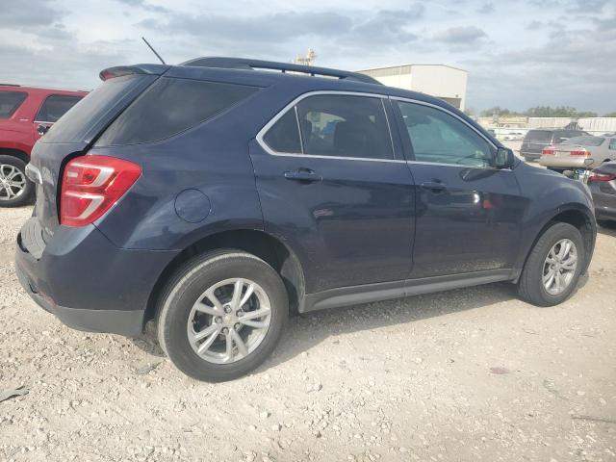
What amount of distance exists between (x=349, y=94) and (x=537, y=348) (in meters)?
2.34

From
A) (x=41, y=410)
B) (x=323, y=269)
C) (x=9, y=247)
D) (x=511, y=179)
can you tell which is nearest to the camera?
(x=41, y=410)

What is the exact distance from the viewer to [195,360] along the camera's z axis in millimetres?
2975

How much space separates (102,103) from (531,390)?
314 centimetres

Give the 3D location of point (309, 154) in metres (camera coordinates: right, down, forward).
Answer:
(0.01, -0.48, 3.21)

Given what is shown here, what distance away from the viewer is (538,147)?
864 inches

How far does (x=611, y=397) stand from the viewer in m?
3.21

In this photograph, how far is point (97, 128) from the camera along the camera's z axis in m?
2.78

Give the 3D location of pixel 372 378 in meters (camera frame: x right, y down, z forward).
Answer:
(0.41, 0.94, 3.27)

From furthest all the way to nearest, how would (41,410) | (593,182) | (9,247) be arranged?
(593,182), (9,247), (41,410)

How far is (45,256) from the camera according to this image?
2709 millimetres

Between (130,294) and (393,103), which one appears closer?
(130,294)

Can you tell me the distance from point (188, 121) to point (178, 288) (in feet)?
3.10

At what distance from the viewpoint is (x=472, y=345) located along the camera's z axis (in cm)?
384

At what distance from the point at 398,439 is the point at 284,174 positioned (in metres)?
1.60

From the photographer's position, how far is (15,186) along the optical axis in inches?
299

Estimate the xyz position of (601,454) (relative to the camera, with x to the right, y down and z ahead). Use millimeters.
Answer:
(1515, 1156, 2648)

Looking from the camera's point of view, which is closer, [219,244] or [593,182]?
[219,244]

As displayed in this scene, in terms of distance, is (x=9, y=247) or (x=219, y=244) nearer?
(x=219, y=244)

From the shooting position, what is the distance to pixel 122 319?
279 cm

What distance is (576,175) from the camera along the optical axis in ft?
44.7

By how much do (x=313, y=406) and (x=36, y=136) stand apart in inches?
267

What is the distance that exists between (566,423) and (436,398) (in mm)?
721
